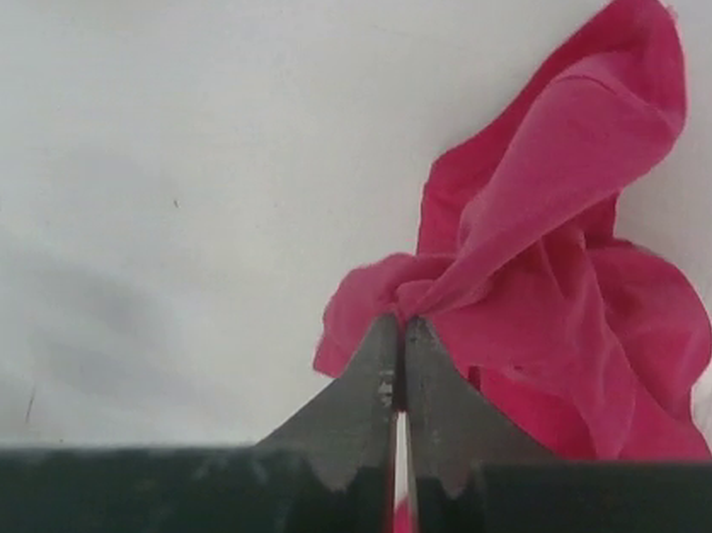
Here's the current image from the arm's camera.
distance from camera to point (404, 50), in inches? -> 18.9 in
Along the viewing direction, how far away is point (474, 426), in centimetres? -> 8.4 cm
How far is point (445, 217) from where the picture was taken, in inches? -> 17.8 in
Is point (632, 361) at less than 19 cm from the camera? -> nope
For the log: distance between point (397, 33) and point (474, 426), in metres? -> 0.442 m
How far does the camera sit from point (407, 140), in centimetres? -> 47.7 cm
